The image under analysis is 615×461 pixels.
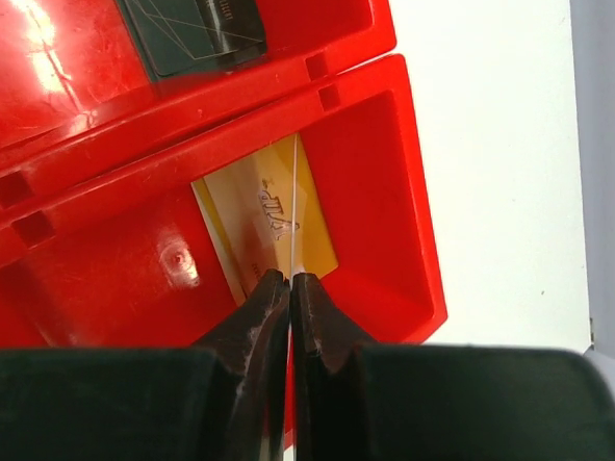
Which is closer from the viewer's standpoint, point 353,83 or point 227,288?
point 353,83

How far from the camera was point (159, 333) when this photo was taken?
0.193 m

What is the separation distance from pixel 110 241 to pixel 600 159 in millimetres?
428

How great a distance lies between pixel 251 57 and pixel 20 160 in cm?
11.8

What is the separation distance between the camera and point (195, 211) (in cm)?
18.9

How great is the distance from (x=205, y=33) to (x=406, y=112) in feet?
0.304

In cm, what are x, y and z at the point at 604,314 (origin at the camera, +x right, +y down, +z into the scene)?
(34.4, 9.8, 47.9)

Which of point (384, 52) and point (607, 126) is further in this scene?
point (607, 126)

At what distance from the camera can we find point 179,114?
0.107 metres

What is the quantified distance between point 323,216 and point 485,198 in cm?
15.7

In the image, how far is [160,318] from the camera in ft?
0.630

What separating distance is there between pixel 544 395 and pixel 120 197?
0.098 metres

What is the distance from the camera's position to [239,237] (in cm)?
19.8

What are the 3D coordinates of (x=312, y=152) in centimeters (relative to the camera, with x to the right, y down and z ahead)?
(0.2, -3.8, 19.7)

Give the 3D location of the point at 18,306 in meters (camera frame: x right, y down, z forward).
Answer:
(-0.115, 0.030, 0.158)

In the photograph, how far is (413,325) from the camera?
7.04 inches

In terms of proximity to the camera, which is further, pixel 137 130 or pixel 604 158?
pixel 604 158

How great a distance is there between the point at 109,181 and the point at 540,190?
0.351 meters

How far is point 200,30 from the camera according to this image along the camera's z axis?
0.557ft

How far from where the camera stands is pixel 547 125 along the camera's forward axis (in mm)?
333

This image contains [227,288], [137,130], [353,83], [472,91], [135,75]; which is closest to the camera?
[137,130]

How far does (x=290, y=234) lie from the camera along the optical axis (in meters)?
0.209

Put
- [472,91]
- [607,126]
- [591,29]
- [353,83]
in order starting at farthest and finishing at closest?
1. [607,126]
2. [591,29]
3. [472,91]
4. [353,83]
